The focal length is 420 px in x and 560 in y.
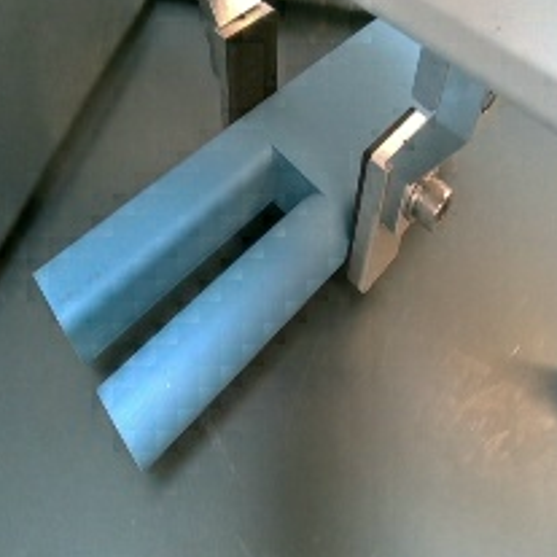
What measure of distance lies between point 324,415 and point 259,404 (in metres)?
0.020

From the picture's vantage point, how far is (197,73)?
0.208 m

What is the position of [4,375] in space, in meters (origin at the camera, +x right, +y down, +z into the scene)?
(-0.089, 0.024, 0.135)

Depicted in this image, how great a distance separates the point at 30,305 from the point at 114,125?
7.5cm

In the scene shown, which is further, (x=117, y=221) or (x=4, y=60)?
(x=4, y=60)

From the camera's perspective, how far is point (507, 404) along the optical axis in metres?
0.130

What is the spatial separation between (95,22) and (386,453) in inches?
7.49

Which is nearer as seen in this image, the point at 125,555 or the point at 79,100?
the point at 125,555

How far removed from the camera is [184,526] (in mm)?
115

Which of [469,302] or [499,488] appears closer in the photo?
[499,488]

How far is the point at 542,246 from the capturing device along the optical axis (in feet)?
0.519

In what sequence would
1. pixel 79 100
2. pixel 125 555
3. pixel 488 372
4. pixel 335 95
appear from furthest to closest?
pixel 79 100 → pixel 335 95 → pixel 488 372 → pixel 125 555

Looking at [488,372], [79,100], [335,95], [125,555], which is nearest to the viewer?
[125,555]

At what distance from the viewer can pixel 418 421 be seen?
12.8 cm

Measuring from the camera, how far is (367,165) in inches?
4.46

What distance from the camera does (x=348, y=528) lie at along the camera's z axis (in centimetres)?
11.4

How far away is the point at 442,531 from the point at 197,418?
74 millimetres

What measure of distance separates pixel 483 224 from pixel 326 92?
7.2 centimetres

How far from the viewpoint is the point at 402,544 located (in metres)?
0.112

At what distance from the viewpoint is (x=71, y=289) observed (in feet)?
0.388

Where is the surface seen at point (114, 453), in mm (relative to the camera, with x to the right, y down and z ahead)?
(-49, 39, 124)

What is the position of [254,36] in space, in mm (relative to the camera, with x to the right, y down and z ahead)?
(-8, -63, 146)

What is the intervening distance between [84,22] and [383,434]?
186 mm
